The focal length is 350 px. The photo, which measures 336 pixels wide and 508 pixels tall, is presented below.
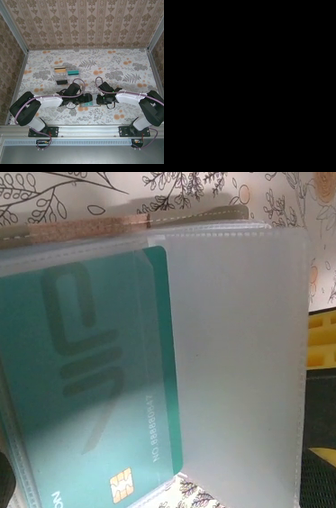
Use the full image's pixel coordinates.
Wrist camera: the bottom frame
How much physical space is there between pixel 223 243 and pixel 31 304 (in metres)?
0.052

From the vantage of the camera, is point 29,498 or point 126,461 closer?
point 29,498

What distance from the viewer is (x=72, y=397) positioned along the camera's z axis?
0.322 feet

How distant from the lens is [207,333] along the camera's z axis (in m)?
0.109

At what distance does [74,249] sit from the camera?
0.304 ft

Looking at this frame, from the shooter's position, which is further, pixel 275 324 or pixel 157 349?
pixel 157 349

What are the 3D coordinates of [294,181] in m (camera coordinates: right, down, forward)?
(0.071, -0.089, 0.200)

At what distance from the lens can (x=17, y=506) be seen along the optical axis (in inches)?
3.67

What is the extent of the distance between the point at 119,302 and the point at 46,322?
0.079ft

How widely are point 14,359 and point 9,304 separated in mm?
14

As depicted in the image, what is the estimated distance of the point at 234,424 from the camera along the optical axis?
11.1 centimetres

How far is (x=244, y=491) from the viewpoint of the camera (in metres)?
0.116

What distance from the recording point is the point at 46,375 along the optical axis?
9.1 centimetres

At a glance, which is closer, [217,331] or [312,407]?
[217,331]

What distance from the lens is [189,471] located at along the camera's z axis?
0.139 m

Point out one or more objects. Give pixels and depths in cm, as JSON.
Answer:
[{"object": "teal card", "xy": [80, 419], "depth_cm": 10.2}]

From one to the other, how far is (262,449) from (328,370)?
4.0cm

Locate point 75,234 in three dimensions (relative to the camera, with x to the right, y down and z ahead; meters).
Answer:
(-0.029, -0.033, 0.107)
